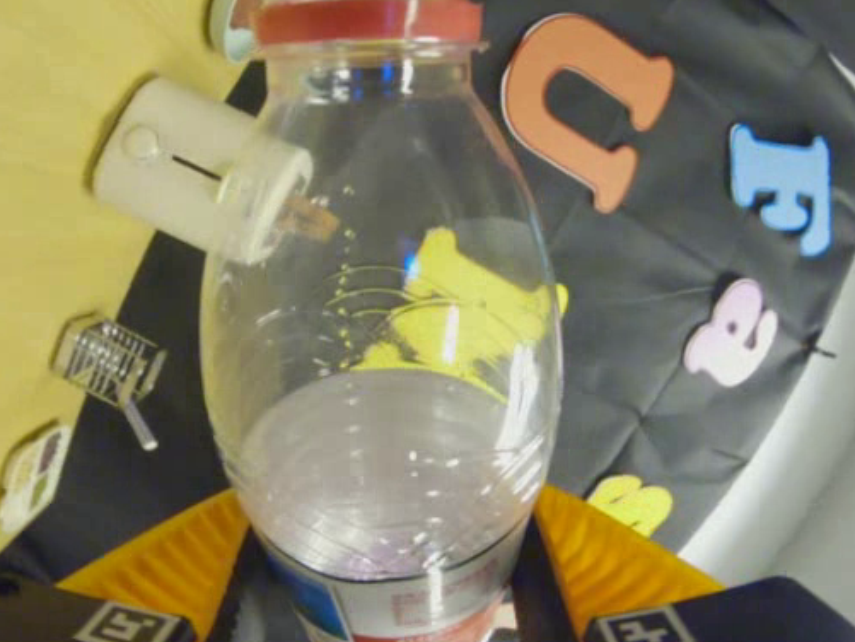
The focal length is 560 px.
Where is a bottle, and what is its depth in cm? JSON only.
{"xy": [381, 292], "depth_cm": 7.4}
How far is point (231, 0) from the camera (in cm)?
44.8
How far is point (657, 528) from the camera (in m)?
1.111
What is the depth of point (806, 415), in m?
1.235
